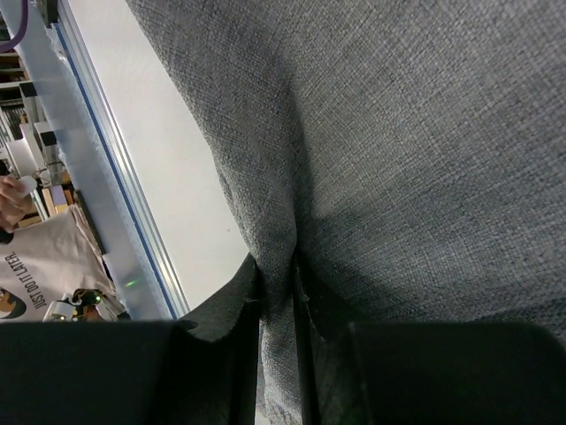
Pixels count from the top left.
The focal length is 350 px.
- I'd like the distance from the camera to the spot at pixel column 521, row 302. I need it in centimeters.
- 8.1 centimetres
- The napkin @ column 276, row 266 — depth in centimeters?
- 12.7 centimetres
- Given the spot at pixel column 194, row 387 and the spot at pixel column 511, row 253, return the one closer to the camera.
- the spot at pixel column 194, row 387
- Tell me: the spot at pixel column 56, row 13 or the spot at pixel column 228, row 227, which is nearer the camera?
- the spot at pixel column 228, row 227
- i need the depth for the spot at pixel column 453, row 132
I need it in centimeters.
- 7.9 centimetres
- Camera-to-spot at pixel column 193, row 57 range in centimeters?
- 10.4 centimetres
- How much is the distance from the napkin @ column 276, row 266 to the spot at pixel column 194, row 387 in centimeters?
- 8.3 centimetres
